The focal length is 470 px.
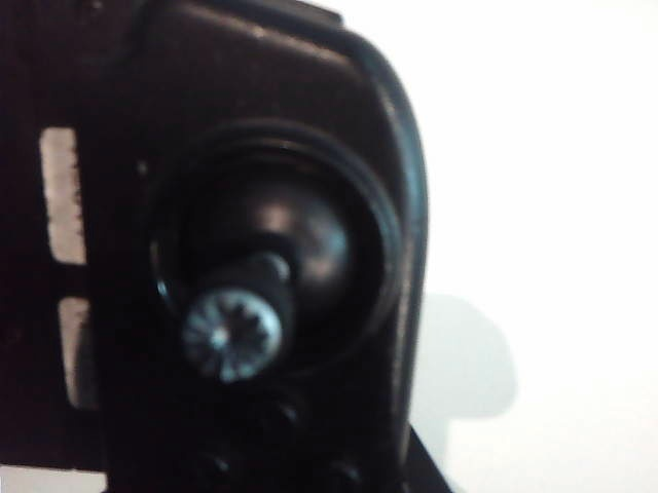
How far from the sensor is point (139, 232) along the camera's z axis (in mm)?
63

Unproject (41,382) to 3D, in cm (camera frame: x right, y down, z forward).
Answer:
(-5.1, 2.4, 8.2)

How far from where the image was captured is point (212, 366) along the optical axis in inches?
2.32

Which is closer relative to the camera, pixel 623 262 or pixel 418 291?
pixel 418 291

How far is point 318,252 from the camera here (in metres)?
0.062

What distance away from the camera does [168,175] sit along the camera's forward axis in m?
0.060

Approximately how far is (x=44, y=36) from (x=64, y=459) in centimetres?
7.3

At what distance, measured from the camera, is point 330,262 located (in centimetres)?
6.2

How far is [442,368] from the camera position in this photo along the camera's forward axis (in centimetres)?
11.4

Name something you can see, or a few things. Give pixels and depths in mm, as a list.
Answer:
- twin stick (231, 333): 58 mm

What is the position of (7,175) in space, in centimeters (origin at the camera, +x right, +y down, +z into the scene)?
(-5.0, -1.1, 7.2)

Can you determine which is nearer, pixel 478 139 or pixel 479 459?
pixel 478 139

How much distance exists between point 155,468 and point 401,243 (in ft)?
0.172

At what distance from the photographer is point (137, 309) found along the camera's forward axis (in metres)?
0.067

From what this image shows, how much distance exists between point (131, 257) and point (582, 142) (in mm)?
83

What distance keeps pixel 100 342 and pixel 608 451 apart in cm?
12.2

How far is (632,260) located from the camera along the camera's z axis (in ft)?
0.324

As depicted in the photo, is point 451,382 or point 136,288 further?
point 451,382
